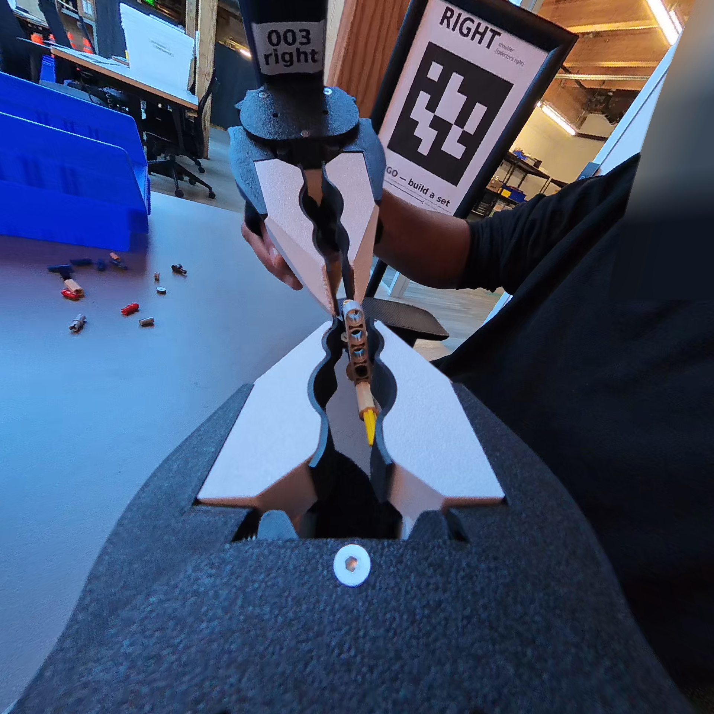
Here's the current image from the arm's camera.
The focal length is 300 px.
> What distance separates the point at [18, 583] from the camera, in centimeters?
11.6 cm
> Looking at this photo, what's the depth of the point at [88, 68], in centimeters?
188.8 cm
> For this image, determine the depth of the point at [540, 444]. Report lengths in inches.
11.0 in
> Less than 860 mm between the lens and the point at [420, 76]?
yes
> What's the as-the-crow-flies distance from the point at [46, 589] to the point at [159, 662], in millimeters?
132 mm
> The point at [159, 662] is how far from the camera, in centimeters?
4.0 cm
